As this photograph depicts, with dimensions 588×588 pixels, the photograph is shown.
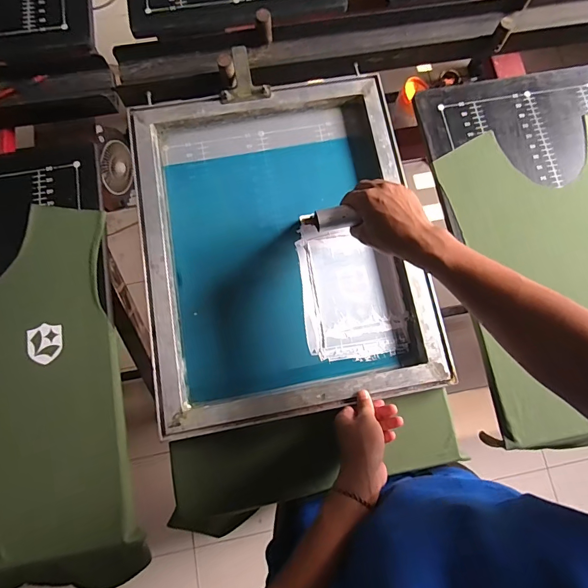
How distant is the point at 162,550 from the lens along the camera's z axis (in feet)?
4.476

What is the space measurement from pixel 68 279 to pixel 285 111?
0.437 meters

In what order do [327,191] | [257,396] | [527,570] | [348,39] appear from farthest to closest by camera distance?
[348,39] → [327,191] → [257,396] → [527,570]

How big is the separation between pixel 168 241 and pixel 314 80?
367 mm

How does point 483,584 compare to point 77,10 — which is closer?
point 483,584

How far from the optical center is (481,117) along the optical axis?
667 millimetres

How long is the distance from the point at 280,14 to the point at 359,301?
1.837 feet

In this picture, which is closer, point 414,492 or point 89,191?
point 414,492

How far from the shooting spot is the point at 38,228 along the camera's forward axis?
0.620 metres

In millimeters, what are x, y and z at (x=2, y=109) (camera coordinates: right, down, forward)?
(-492, -312, 670)

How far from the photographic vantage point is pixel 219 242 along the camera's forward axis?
0.623 metres

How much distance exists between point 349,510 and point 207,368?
0.914ft

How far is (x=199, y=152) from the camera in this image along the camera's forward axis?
652mm

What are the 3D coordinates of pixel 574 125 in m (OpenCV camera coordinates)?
(0.500, -0.300, 0.667)

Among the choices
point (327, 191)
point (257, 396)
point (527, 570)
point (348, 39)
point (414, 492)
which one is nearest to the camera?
point (527, 570)

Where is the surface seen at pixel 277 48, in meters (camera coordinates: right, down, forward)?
(-0.030, -0.450, 0.703)

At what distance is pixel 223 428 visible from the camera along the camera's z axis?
54.9 cm

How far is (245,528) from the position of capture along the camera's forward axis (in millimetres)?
1407

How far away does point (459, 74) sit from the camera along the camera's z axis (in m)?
1.658

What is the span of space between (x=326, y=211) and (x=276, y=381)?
262mm

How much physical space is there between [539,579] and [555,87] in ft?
2.546

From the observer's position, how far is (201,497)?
0.556 metres

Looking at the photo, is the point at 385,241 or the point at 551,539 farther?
the point at 385,241
